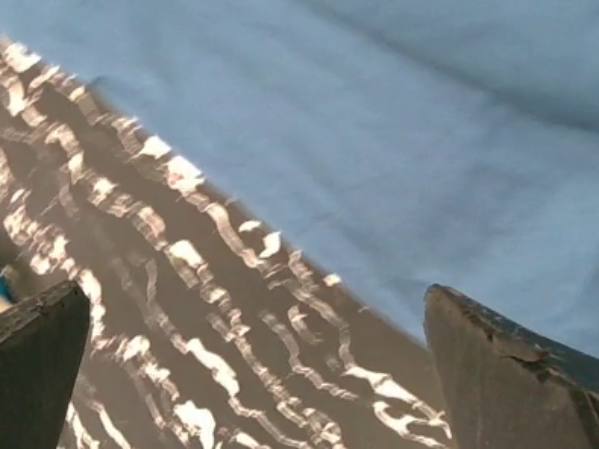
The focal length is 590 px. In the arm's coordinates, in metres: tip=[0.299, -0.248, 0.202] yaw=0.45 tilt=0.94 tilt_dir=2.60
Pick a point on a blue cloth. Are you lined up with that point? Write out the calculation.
Blue cloth: at (461, 64)
Where the gripper would land if lowered vertically: (481, 226)
Gap right in the image ~ -0.012 m
Gap up in the image ~ 0.080 m
Image right, in the arm's axes = (cos(yaw), sin(yaw)) = (cos(0.45), sin(0.45)) = (0.900, 0.435)
Image up, in the arm's axes = (-sin(yaw), cos(yaw)) = (-0.435, 0.900)
Move = gap right * image right + gap up * image up = -0.012 * (0.900, 0.435) + 0.080 * (-0.435, 0.900) = (-0.046, 0.067) m
New position = tip + move = (0.299, -0.248) + (-0.046, 0.067) = (0.253, -0.181) m
Distance to move = sqrt((-0.046)**2 + 0.067**2) = 0.081 m
Lined up (within 0.02 m)? 0.081 >= 0.02, so no
